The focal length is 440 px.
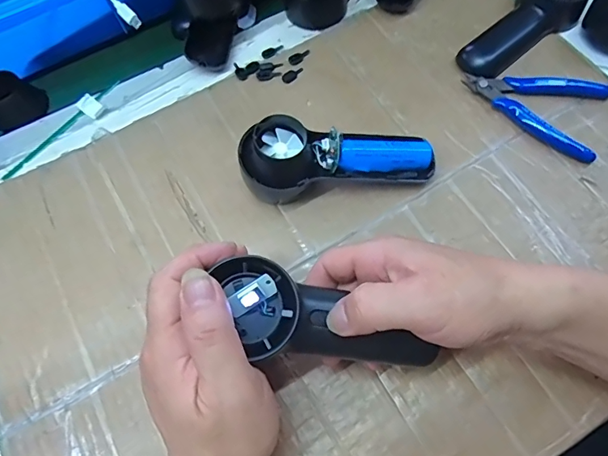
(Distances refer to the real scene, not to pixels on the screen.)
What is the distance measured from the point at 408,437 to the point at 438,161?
21.1cm

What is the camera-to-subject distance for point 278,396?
0.302 metres

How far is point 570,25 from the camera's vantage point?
1.344 ft

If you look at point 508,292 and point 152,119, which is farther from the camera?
point 152,119

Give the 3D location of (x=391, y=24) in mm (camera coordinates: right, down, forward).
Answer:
(85, -199, 429)

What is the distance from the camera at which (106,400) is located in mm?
310

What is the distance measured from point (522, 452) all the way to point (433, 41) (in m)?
0.350

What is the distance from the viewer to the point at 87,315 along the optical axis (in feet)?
1.097

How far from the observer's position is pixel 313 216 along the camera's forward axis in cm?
35.4

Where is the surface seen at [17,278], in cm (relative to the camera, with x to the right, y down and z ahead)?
(-21.7, 3.8, 35.1)

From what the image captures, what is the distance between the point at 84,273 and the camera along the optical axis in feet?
1.141

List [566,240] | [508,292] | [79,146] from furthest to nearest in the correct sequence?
[79,146] > [566,240] > [508,292]

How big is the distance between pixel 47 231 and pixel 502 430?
0.365m

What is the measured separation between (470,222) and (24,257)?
0.348 m

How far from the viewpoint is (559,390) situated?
28.9 cm

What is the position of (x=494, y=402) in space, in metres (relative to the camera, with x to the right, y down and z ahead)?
(0.127, 0.116, 0.288)

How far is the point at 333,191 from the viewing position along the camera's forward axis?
1.184 ft

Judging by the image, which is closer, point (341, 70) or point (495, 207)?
point (495, 207)

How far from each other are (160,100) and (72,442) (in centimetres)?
28.3

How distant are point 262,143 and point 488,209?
183 mm

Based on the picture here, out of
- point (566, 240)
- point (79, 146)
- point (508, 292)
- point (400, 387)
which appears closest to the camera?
point (508, 292)

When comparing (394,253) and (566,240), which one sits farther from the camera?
(566,240)

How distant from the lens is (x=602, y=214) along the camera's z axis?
1.093 ft
